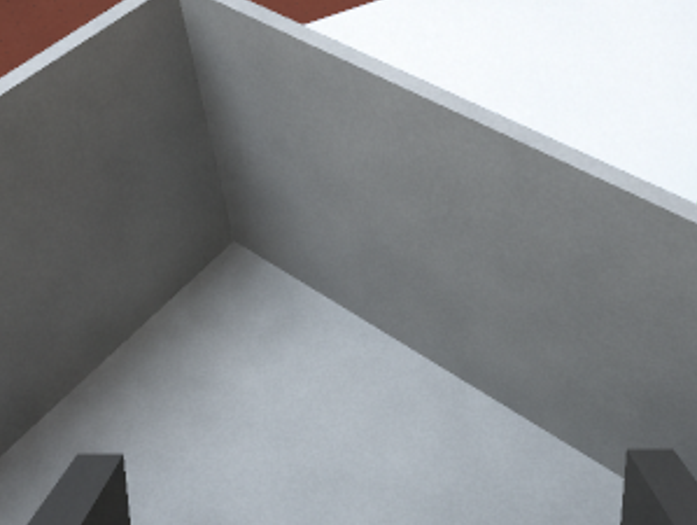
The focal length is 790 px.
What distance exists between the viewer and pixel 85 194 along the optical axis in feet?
0.516

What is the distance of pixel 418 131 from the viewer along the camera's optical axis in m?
0.134

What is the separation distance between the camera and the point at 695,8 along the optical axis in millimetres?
274

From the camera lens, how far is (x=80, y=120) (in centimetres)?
14.7

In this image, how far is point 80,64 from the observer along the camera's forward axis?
0.462 ft

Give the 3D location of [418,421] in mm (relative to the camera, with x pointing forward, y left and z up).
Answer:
(176, -16, -36)

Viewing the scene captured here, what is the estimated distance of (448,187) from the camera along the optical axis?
0.456 feet

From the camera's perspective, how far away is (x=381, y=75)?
0.131m

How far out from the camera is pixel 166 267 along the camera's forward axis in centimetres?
19.1

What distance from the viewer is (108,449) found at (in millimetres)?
175
